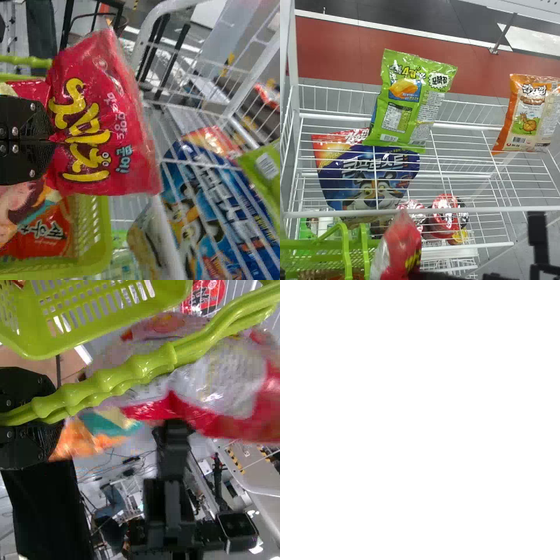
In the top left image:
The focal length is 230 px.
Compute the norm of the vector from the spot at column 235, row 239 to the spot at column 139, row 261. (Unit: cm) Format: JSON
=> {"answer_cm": 20.9}
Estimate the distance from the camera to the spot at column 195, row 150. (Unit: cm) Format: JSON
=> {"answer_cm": 43.6}
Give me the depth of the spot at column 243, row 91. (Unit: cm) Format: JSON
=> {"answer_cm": 49.4}
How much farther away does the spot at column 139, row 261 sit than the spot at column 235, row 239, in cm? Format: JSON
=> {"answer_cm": 12.0}
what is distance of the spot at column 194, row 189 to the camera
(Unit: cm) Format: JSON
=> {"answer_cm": 40.9}
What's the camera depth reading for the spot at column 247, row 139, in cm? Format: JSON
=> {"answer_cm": 46.3}
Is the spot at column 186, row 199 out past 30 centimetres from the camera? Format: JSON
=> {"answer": true}
